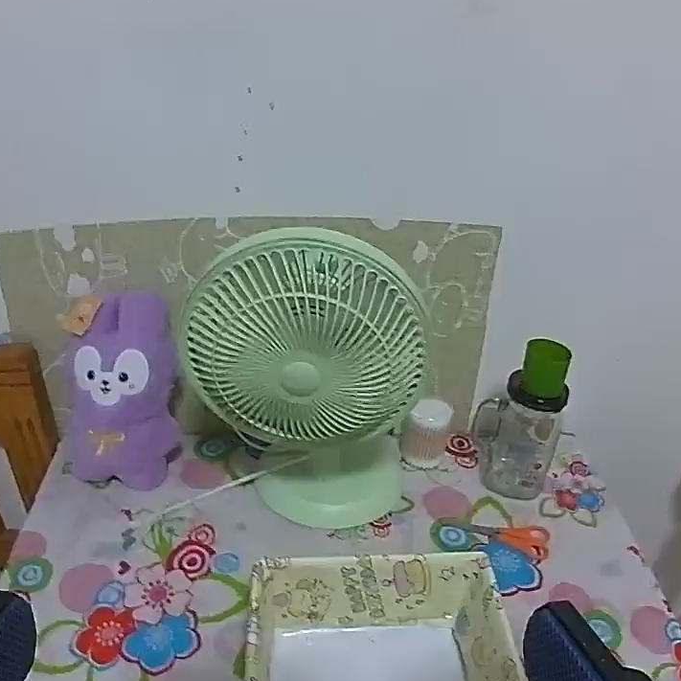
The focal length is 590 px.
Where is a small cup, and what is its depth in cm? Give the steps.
Location: (425, 429)
Opposite edges: (417, 466), (434, 397)
Size in pixels = √((434 - 417)² + (466 - 397)²) = 71 px
Physical size ≈ 9.1 cm
Distance from the camera = focal length × physical size / size in pixels = 590 × 9.1 / 71 = 75.6 cm
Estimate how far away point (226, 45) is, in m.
0.52
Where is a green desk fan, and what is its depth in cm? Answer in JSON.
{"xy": [304, 326], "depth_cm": 45.8}
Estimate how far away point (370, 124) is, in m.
0.57
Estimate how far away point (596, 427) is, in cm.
80.4
